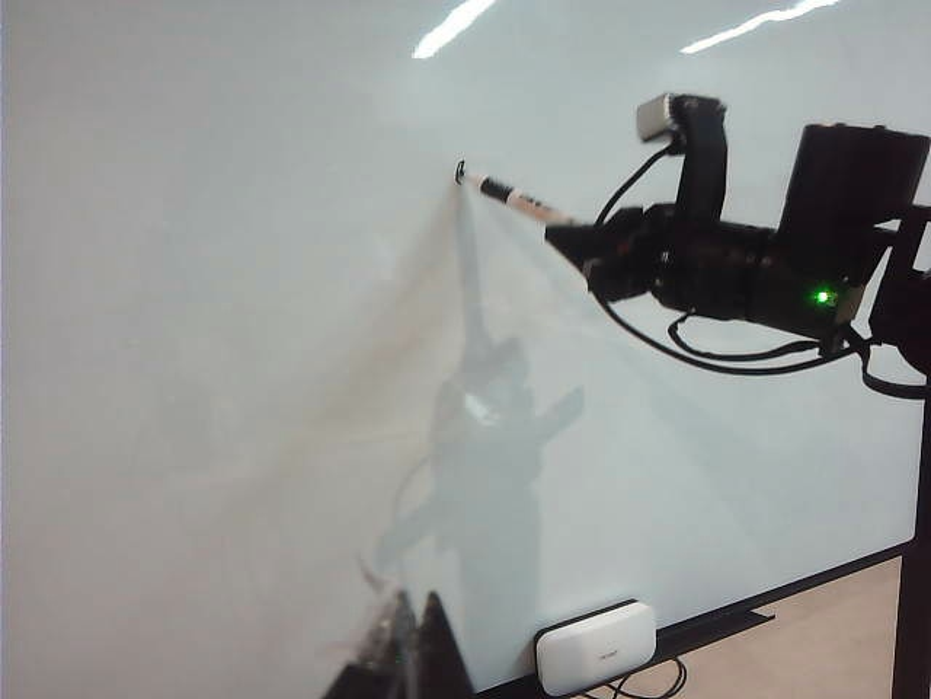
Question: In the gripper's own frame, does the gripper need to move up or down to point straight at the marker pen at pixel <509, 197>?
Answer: down

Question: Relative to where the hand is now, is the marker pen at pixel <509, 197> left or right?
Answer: right

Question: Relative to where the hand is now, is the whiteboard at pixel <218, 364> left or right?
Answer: left

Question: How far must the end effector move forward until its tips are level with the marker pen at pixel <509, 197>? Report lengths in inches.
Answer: 17.3

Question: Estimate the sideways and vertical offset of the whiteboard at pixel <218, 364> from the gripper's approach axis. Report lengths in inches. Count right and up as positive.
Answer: [-7.3, -6.5]

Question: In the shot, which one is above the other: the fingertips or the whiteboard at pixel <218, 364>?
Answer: the whiteboard at pixel <218, 364>

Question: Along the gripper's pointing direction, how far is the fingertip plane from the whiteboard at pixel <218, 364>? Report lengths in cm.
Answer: 35.5

